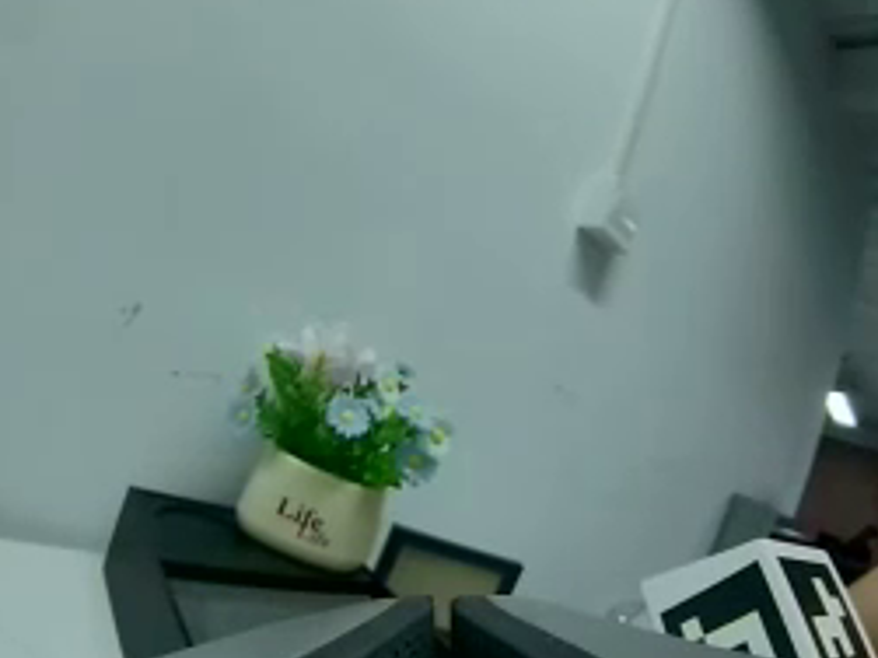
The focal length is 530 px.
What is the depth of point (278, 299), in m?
0.488
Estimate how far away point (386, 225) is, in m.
0.548
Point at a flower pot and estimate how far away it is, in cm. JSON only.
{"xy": [295, 509], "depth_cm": 40.9}
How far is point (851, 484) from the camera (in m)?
3.963
